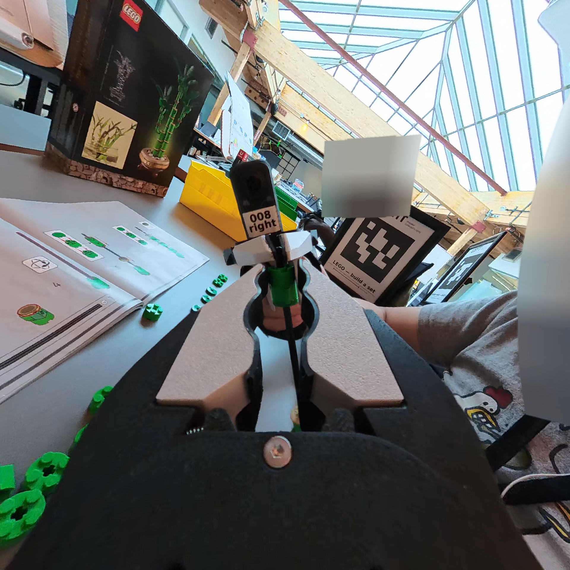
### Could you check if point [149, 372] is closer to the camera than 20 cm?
Yes

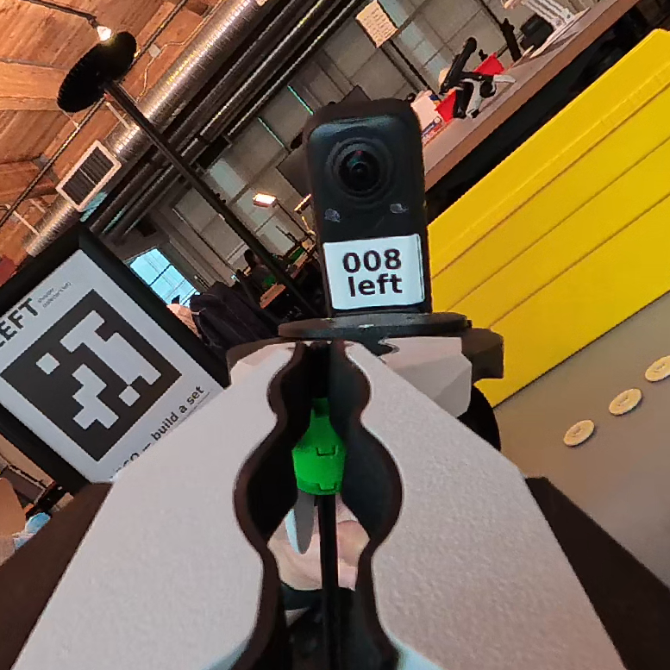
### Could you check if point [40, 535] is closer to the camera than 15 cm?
Yes

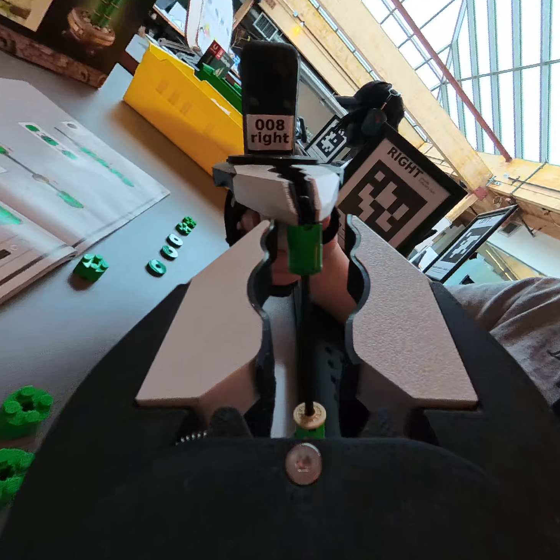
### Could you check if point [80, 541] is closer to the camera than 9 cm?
Yes

